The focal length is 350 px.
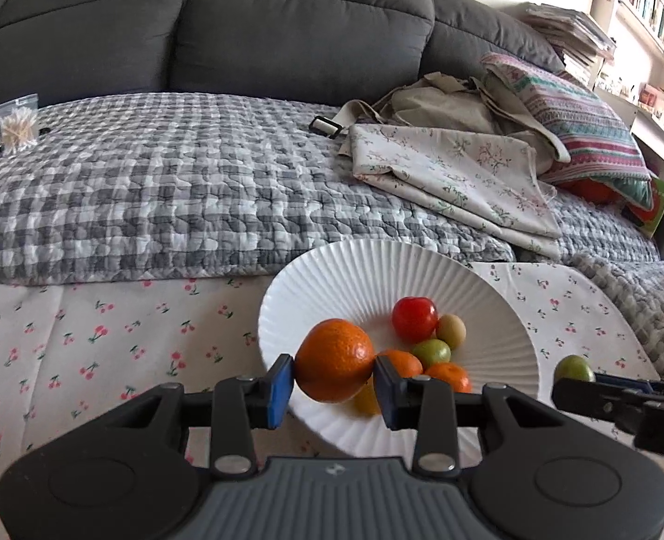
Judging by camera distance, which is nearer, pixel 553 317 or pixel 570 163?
pixel 553 317

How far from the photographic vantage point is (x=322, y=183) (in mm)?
361

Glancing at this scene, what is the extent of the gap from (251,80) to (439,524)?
2.526ft

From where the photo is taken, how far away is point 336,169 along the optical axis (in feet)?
1.279

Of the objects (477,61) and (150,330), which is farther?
(477,61)

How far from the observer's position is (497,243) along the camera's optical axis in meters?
0.373

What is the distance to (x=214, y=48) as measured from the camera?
0.604 metres

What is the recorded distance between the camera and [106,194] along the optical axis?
27.3 centimetres

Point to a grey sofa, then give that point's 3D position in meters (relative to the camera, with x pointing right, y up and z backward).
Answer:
(246, 29), at (-0.184, 0.521, -0.600)

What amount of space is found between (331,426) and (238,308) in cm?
13.4

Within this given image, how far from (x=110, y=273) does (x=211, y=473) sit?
0.270 metres

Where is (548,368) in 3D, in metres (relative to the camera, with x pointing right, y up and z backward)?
(0.211, -0.094, -0.279)

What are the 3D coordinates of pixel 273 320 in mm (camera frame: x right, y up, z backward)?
(-39, -34, -231)

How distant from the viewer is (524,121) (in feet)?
1.696

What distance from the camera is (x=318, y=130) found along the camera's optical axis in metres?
0.517

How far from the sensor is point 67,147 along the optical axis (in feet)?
1.065

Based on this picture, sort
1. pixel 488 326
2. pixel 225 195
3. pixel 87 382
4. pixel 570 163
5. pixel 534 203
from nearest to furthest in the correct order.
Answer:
1. pixel 87 382
2. pixel 488 326
3. pixel 225 195
4. pixel 534 203
5. pixel 570 163

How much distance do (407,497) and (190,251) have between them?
0.906 ft
